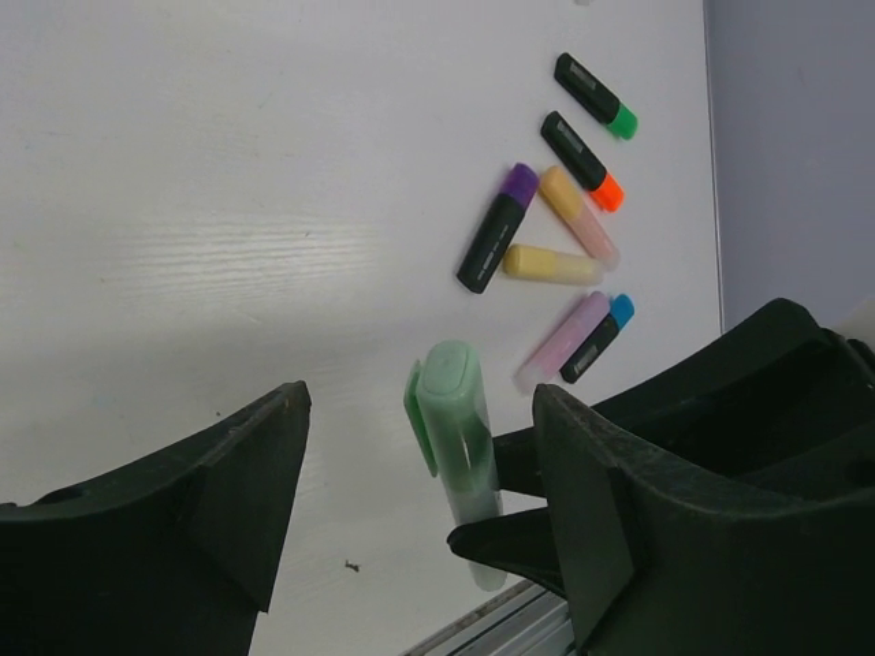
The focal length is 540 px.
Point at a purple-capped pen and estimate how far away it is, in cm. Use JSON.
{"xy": [502, 219], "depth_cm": 38.4}
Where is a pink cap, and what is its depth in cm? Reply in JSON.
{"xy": [542, 368], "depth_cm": 42.0}
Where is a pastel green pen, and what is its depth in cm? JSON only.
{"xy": [445, 399], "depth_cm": 12.8}
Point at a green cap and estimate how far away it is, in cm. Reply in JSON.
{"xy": [624, 123], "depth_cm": 48.5}
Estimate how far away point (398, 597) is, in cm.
34.2
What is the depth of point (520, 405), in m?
0.416
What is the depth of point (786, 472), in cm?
13.6
